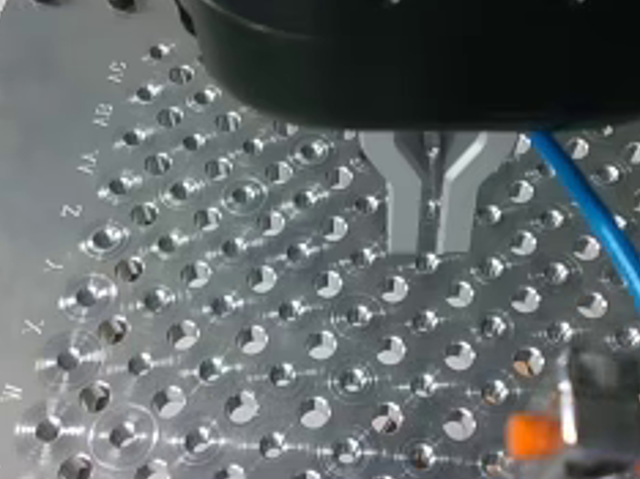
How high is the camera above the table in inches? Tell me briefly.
The camera is at 8.8 inches.
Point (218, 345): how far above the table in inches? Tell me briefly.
Its height is 0.0 inches.
